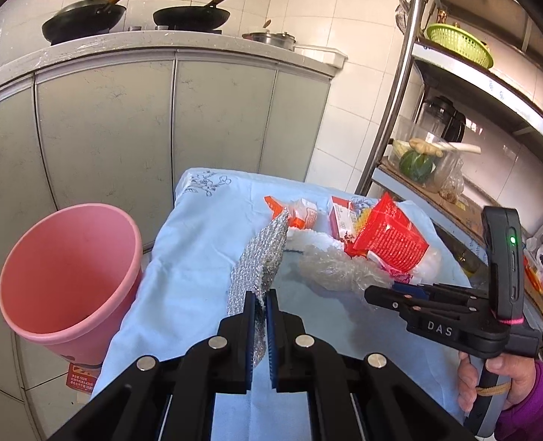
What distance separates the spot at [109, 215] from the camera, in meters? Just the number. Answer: 0.27
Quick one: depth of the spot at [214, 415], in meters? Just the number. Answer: 0.12
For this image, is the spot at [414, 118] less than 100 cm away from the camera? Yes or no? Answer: Yes
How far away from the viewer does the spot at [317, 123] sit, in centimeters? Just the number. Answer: 109
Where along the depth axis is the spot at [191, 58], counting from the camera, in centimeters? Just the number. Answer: 52
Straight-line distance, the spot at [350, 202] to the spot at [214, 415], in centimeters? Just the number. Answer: 36
